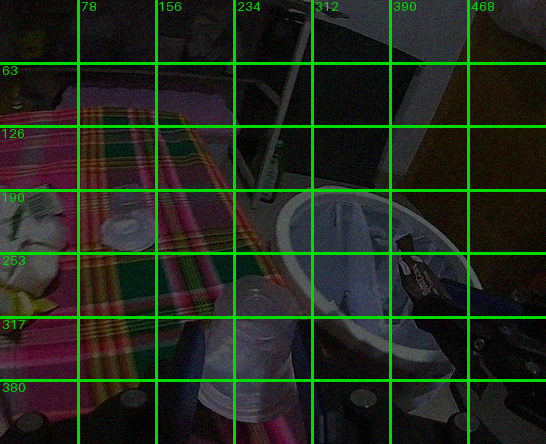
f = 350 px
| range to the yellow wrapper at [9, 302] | 157 mm |
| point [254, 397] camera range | 113 mm |
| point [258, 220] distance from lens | 1189 mm |
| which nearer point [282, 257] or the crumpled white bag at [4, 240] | the crumpled white bag at [4, 240] |
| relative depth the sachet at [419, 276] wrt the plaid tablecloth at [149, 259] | -92 mm |
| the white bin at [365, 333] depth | 244 mm |
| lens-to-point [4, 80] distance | 907 mm |
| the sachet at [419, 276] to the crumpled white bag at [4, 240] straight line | 242 mm |
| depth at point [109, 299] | 214 mm |
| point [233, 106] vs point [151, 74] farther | point [233, 106] |
